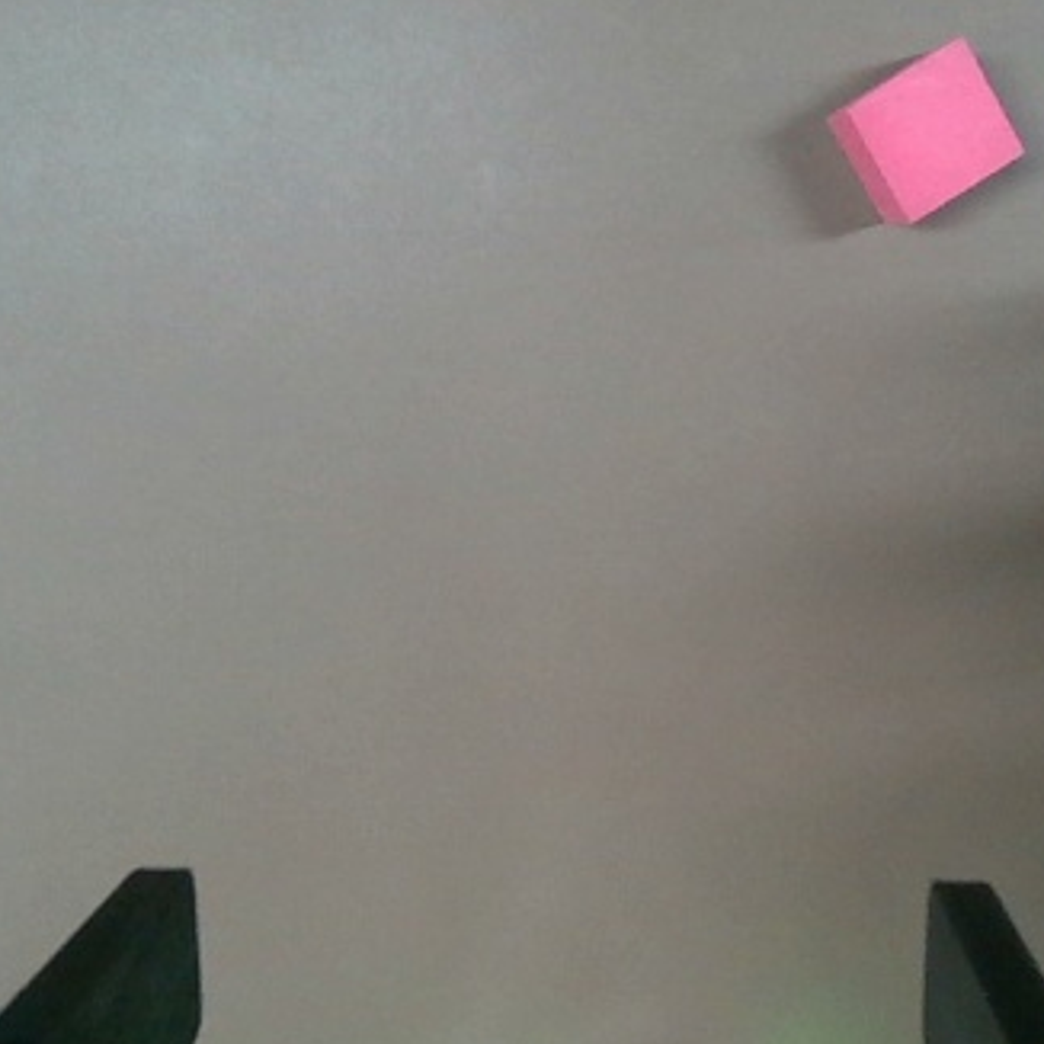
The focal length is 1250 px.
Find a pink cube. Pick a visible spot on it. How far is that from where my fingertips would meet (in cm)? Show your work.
Where the fingertips would meet: pixel (563, 950), depth ≈ 16.4 cm
Pink cube: pixel (920, 139), depth ≈ 54.7 cm
Forward = object depth - fingertip depth = 54.7 - 16.4 = 38.3 cm
Right of the fingertips ≈ 13.4 cm
Down from the fingertips ≈ -21.3 cm
Straight-line distance = √(forward² + right² + down²) = √(38.3² + 13.4² + (-21.3)²) = 45.8 cm
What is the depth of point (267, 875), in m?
0.690
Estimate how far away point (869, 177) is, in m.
0.581
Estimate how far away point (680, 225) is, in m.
0.614
